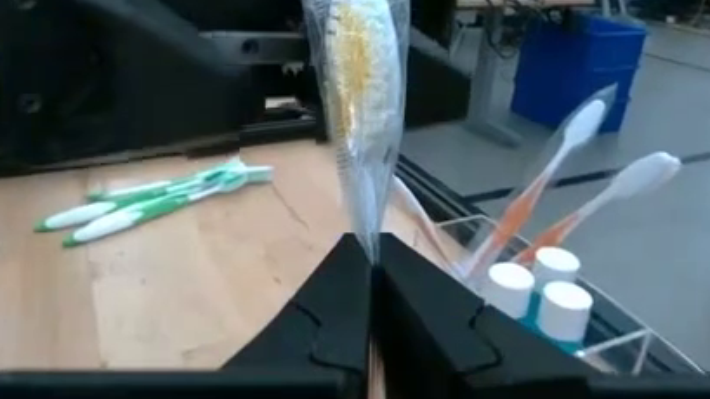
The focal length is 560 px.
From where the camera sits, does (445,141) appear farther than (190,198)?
Yes

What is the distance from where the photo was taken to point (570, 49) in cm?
298.3

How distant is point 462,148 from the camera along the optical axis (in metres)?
2.892

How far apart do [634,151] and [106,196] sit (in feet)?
9.749

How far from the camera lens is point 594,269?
6.480 feet

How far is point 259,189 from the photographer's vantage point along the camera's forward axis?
563 millimetres

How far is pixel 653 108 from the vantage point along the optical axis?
367.0cm

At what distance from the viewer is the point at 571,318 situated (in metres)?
0.281

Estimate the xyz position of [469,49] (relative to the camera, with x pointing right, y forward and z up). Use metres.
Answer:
(0.806, 3.959, 1.072)

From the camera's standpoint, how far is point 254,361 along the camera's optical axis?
0.195 ft

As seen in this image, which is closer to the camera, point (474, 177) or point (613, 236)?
point (613, 236)

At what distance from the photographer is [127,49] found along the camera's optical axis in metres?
0.109

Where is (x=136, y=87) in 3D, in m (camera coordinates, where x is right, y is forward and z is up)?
(-0.045, 0.108, 0.023)

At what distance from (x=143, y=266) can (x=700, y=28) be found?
660.0 cm

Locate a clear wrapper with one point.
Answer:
[351, 51]

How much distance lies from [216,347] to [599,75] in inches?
121.00
